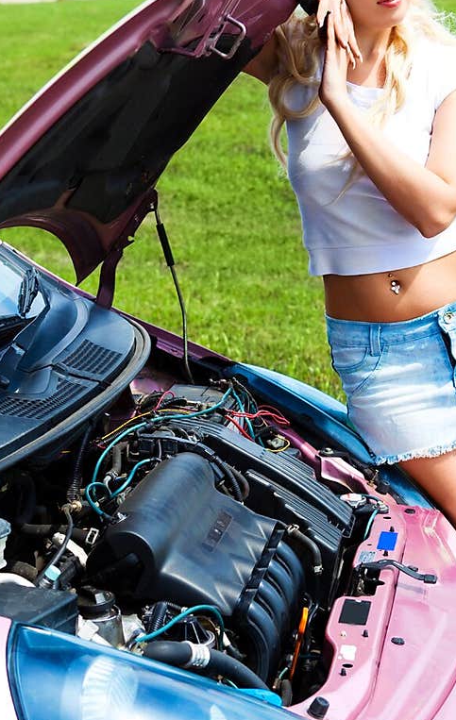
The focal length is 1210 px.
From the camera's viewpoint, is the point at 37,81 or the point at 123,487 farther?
the point at 37,81

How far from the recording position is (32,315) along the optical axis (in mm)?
2757

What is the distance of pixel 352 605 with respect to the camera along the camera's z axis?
7.84ft

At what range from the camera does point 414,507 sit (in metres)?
2.84

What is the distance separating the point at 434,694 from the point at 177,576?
52 cm

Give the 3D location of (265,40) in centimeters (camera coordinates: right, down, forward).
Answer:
(9, -72, 273)

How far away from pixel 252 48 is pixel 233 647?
1.33 m

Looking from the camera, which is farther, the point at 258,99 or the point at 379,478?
the point at 258,99

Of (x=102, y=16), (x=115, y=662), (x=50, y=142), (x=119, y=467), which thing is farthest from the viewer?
(x=102, y=16)

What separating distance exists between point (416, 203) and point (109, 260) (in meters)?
0.85

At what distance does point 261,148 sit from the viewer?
39.0 ft

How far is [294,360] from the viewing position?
5.55m

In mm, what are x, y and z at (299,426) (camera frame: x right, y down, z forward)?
(190, 175, 3199)

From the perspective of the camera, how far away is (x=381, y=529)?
2698 millimetres

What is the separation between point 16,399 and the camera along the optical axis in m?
2.41

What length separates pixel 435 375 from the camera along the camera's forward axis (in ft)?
9.42

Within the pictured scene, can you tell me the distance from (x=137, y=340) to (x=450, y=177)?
825mm

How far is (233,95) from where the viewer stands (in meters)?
15.1

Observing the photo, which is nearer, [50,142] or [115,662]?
[115,662]

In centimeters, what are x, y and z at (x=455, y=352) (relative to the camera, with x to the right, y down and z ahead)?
(53, -2, 284)

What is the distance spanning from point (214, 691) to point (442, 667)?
62cm

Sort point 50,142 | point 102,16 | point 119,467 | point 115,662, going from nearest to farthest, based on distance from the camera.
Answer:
point 115,662 < point 50,142 < point 119,467 < point 102,16

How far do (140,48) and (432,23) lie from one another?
1.02 m
